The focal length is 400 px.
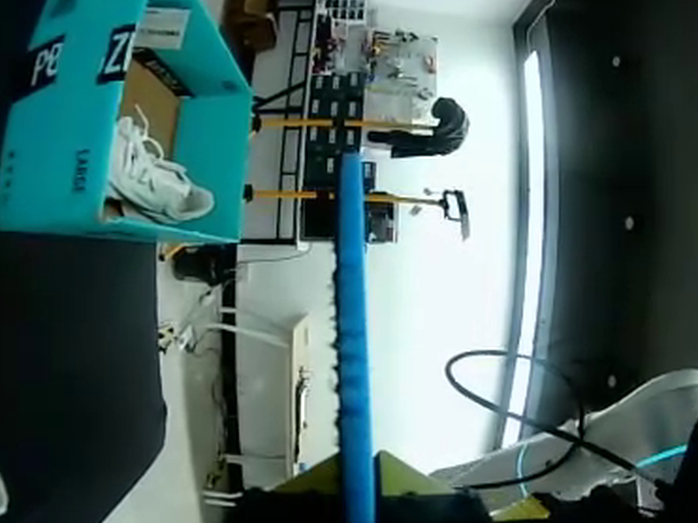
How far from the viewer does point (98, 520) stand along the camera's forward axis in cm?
38.8

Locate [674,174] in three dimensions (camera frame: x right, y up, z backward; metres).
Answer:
(2.406, 0.757, -2.179)

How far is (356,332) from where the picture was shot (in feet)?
0.288

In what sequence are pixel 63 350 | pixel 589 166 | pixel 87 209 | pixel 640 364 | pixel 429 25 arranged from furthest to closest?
pixel 429 25 → pixel 589 166 → pixel 640 364 → pixel 63 350 → pixel 87 209

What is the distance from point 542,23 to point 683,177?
1914mm

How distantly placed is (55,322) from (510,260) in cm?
327.2

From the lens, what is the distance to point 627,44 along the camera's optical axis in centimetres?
247.5

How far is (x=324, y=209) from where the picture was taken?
8.949ft

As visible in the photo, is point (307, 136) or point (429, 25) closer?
point (307, 136)

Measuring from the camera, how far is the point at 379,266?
3126 millimetres

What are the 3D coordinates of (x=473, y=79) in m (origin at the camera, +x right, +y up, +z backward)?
(1.102, 1.685, -3.229)

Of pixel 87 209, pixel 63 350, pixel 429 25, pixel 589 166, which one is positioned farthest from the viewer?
pixel 429 25

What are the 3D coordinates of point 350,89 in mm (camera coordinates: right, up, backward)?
(8, 1258, -2697)

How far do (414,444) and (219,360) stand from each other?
1844 mm

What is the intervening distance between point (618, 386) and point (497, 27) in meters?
3.530

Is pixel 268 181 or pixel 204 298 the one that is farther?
pixel 268 181

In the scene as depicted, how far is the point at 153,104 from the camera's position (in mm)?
575

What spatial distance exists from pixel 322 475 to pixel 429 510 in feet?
0.100

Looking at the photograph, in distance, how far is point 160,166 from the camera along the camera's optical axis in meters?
0.464

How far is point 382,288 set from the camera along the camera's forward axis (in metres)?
3.127

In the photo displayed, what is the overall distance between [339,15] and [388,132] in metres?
1.366

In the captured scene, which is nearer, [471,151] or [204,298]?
[204,298]

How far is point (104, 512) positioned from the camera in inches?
16.06
